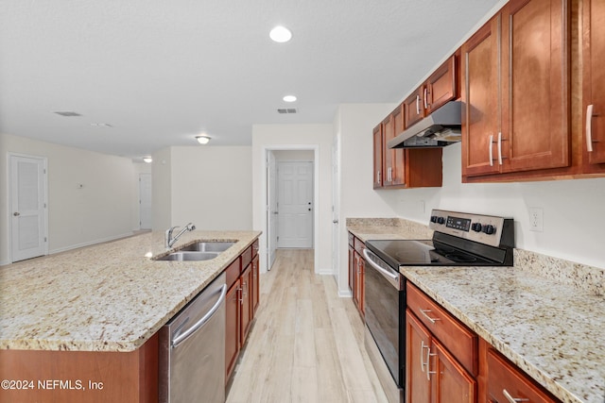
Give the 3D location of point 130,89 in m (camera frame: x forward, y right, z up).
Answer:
(3.08, -1.88, 1.23)

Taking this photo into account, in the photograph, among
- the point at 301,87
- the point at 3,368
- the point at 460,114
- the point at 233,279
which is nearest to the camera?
the point at 3,368

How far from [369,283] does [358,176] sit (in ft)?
5.46

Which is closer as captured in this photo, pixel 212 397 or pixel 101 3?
pixel 212 397

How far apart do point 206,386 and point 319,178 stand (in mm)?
3631

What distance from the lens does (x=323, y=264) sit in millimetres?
4594

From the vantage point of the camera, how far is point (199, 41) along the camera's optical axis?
211cm

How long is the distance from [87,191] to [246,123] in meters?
5.36

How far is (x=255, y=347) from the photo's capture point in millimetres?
2377

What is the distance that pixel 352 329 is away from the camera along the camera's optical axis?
2.69 m

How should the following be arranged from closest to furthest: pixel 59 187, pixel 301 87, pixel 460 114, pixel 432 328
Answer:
pixel 432 328
pixel 460 114
pixel 301 87
pixel 59 187

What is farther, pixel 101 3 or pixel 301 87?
pixel 301 87

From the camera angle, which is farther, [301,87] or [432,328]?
[301,87]

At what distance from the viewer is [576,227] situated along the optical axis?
4.08 ft

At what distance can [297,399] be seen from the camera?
178cm

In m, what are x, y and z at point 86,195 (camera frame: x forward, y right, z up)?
(7.15, -5.48, 0.14)

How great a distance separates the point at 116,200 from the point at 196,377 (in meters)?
8.78

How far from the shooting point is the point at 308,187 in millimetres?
6676

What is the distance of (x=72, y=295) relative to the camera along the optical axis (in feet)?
3.58

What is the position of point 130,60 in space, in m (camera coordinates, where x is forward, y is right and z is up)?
(2.42, -1.47, 1.21)

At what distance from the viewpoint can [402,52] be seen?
2.30 metres

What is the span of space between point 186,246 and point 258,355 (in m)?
1.06

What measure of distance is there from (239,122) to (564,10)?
13.5 ft
